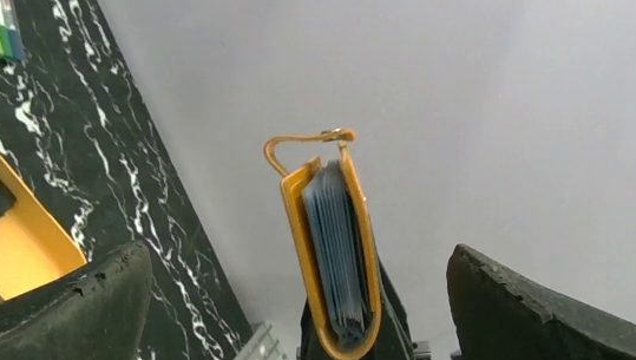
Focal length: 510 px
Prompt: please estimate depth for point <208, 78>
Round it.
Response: 81 centimetres

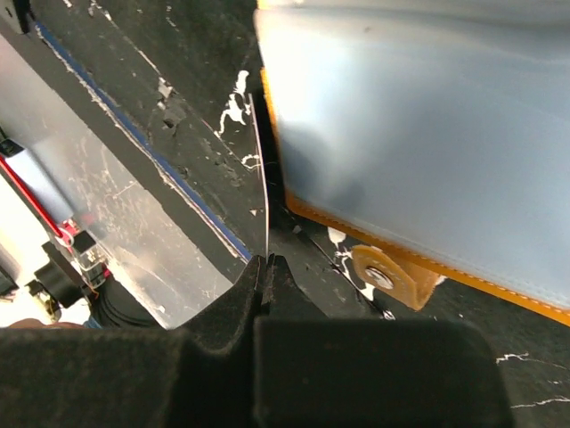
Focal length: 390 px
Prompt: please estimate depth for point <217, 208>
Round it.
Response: 22 centimetres

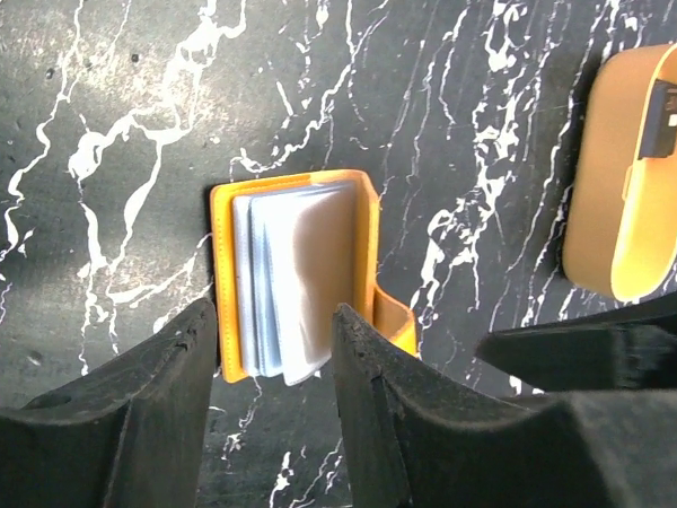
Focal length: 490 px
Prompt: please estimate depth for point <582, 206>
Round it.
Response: 39 centimetres

